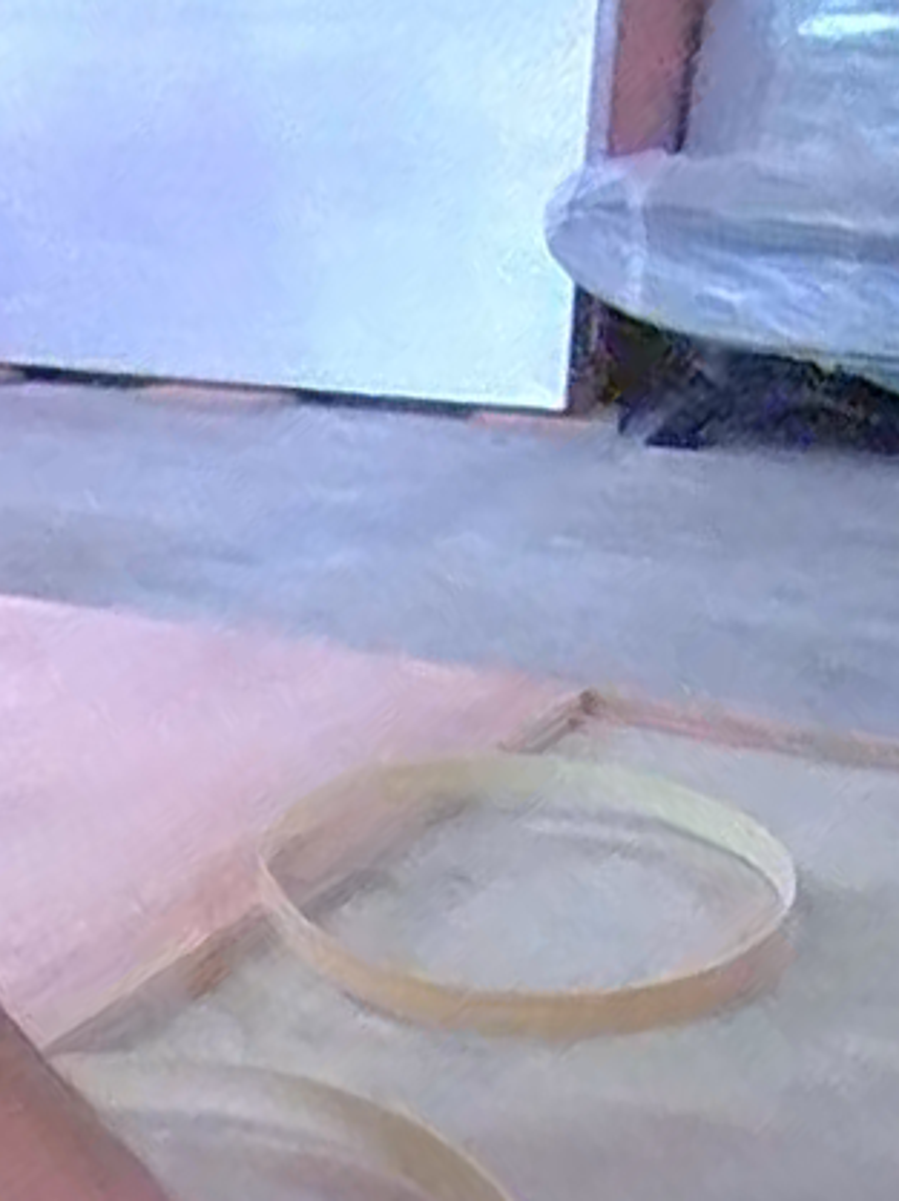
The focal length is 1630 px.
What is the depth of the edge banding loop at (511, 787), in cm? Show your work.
Edge pixels: (259, 869), (794, 917)
Physical size ≈ 25.7 cm
Size in the image = √((794 - 259)² + (917 - 869)²) = 537 px
Distance = focal length · physical size / size in the image = 1630 · 25.7 / 537 = 78.0 cm
